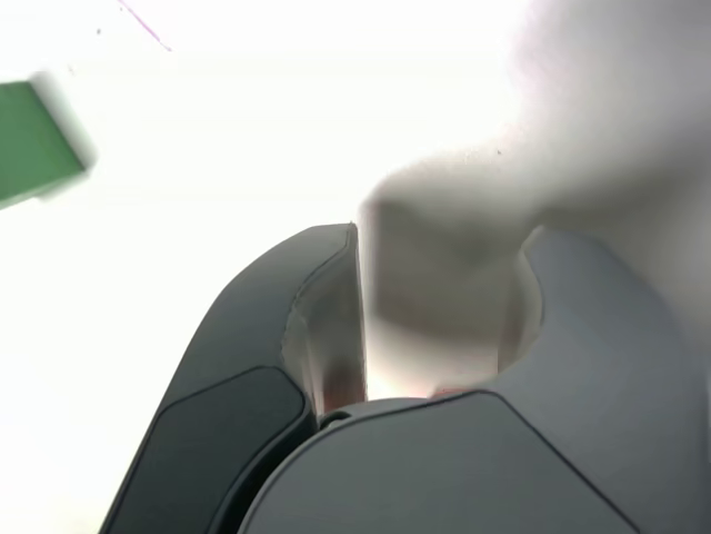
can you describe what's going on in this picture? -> a dark grey gripper with two fingers is over a bright white surface, casting a soft shadow on it. part of a green block shows at the left edge, and there's a thin purplish mark near the top.
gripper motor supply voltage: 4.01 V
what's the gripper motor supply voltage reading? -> 4.01 V
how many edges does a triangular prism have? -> a triangular prism has nine edges.
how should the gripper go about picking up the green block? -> line the open jaws up with two opposite sides of the block, then close gently until it's held firmly.
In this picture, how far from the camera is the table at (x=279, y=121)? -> Around 15.6 centimeters.
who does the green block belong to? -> can't tell from the photo
